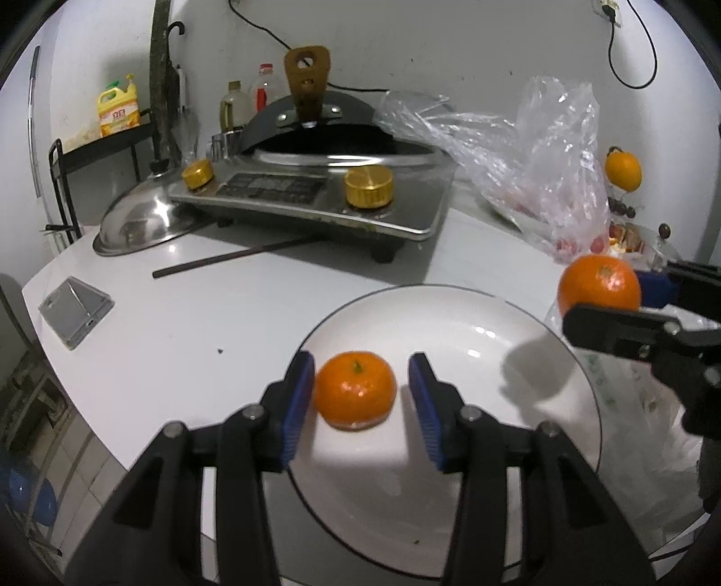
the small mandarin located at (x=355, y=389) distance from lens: 114 millimeters
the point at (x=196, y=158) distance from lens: 742 millimeters
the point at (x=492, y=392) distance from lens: 147 millimeters
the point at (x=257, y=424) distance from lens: 71 millimeters
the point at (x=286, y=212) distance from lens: 225 millimeters
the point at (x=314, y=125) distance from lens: 337 millimeters
